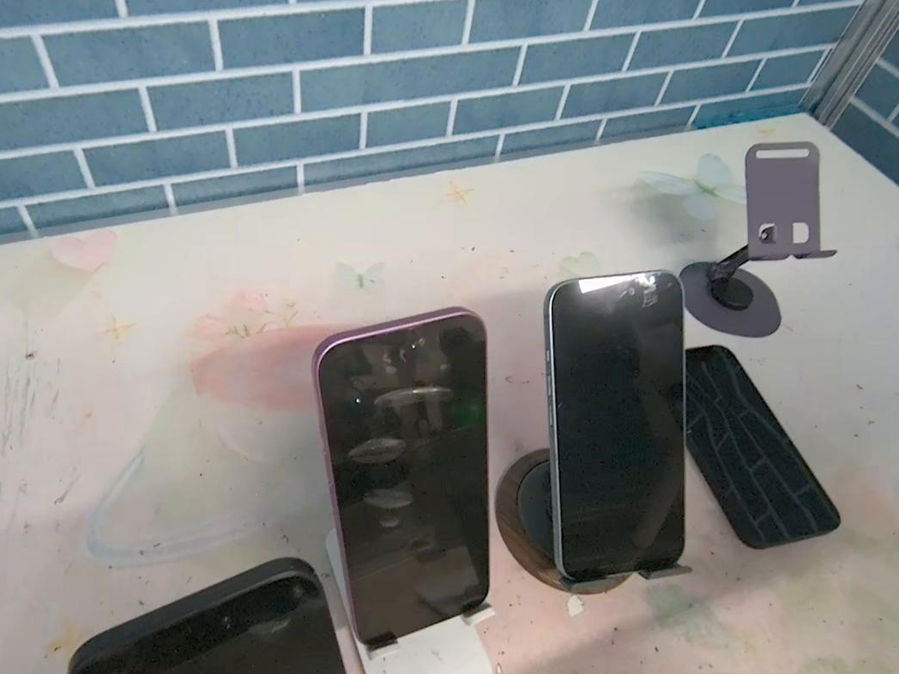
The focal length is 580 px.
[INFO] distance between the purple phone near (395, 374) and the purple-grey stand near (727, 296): 39.3 centimeters
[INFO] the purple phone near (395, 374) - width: 7.0 centimeters
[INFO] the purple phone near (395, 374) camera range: 22.3 centimeters
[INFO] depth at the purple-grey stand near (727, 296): 48.2 centimeters
